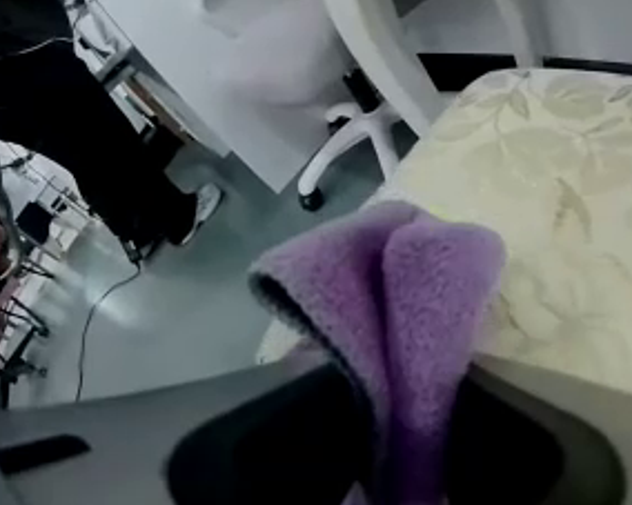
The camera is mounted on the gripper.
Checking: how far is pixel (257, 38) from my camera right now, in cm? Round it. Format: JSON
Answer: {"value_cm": 61}
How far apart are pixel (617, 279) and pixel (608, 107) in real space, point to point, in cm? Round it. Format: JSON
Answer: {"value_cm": 9}
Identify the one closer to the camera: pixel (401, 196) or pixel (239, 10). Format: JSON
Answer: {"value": "pixel (401, 196)"}
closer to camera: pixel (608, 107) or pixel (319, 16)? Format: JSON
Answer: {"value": "pixel (608, 107)"}
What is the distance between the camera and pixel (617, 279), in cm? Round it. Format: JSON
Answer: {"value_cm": 8}
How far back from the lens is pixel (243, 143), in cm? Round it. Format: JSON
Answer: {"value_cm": 93}
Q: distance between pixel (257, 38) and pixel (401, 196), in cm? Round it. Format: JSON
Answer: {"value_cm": 62}
